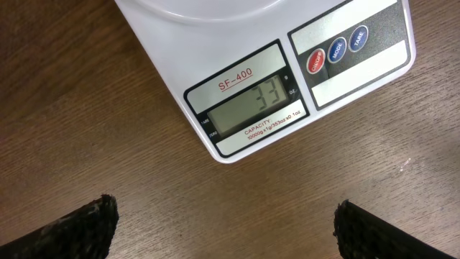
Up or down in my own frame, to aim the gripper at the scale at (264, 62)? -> up
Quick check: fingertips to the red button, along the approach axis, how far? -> 81 mm
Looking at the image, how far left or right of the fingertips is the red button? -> right 54 mm
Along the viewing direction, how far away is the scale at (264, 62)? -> 145 mm
